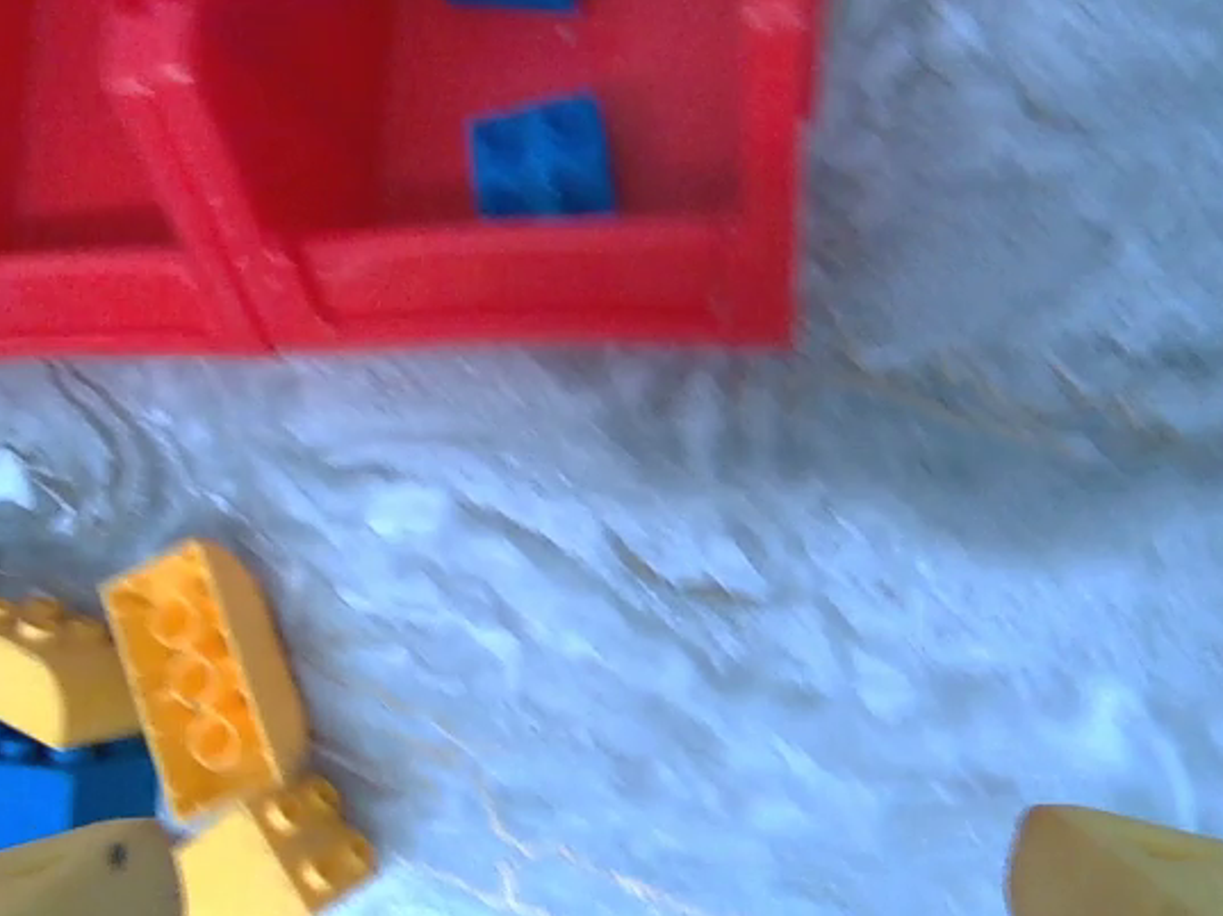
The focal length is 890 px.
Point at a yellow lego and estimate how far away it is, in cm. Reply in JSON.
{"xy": [215, 696], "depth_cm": 21.7}
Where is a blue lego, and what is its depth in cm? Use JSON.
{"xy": [540, 156], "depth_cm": 20.6}
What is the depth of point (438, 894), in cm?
22.2
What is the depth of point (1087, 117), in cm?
20.0
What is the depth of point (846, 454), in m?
0.207
